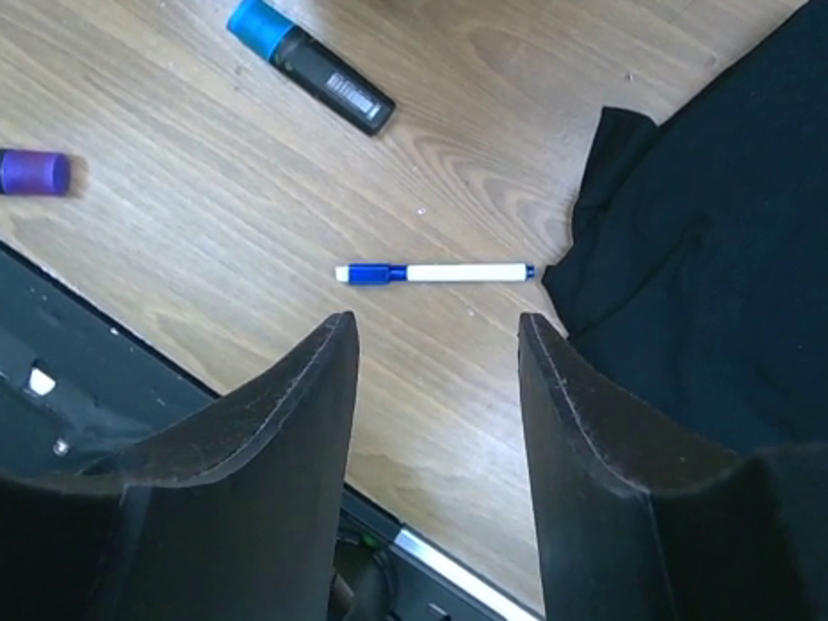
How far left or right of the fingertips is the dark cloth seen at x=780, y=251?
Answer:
right 6.9 in
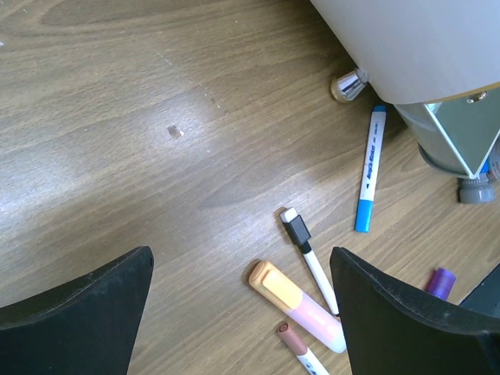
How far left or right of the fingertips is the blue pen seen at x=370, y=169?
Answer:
right 4.6 in
